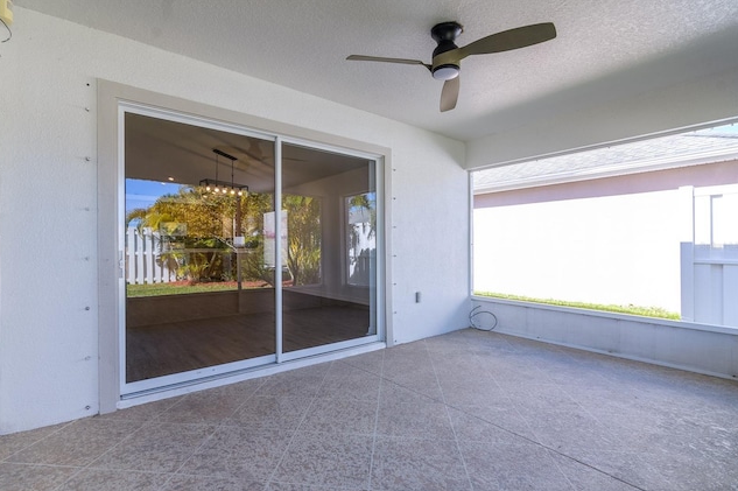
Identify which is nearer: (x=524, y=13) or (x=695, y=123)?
(x=524, y=13)

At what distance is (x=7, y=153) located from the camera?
81.0 inches

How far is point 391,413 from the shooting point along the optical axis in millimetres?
2365

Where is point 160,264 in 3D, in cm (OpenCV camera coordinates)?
(-230, 21, 369)

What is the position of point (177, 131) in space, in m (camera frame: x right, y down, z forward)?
(-1.76, -1.05, 3.09)

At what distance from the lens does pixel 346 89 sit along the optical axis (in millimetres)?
3215

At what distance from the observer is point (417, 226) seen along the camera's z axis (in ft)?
14.2

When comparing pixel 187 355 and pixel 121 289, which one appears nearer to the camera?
pixel 121 289

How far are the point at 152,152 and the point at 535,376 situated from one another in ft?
13.9

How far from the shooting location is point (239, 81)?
2.94 meters

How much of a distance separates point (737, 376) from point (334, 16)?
175 inches

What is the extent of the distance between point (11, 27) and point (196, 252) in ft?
8.66

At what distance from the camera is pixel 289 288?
11.8 ft

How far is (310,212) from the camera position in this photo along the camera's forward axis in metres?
4.22

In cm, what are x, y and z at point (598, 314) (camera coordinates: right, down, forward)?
(261, 78, 381)

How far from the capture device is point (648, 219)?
12.3ft

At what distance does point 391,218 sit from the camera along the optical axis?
403cm

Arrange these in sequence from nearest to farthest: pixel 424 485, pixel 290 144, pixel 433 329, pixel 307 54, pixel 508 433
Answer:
pixel 424 485 → pixel 508 433 → pixel 307 54 → pixel 290 144 → pixel 433 329

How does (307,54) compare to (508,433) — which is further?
(307,54)

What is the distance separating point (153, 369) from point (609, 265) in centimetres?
501

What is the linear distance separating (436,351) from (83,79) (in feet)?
12.8

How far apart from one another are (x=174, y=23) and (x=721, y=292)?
5.15m

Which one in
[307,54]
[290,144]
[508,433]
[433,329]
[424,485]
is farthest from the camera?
[433,329]
